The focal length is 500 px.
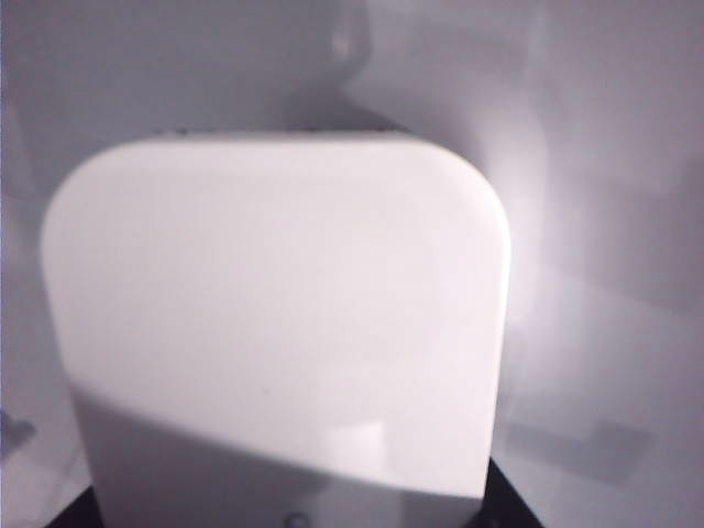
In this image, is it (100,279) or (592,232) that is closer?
(100,279)

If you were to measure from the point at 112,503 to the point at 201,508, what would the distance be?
0.013 metres

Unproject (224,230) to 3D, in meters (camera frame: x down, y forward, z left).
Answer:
(-0.004, 0.065, 0.017)

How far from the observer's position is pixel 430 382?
0.071 meters

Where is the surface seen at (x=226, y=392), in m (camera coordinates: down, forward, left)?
(0.018, 0.071, 0.019)

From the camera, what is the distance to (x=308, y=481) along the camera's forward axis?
7.5cm

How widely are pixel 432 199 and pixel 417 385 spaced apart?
0.026 meters

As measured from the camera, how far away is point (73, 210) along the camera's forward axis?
0.063 m

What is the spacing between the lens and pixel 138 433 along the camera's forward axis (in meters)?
0.072

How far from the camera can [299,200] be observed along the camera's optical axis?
0.064 metres

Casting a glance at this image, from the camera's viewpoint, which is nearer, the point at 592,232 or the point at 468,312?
the point at 468,312

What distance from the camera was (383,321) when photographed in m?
0.068

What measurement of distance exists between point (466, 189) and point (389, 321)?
20mm

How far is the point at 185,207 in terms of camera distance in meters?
0.064

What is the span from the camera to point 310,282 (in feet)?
0.217

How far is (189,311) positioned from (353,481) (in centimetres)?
3.5

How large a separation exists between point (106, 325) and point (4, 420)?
179 mm

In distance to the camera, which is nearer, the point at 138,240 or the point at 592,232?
the point at 138,240

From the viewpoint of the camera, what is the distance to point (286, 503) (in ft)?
0.249

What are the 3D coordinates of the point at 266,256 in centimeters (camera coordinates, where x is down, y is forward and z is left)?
(-0.1, 6.5, 1.2)

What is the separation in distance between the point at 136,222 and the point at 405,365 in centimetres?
4.0
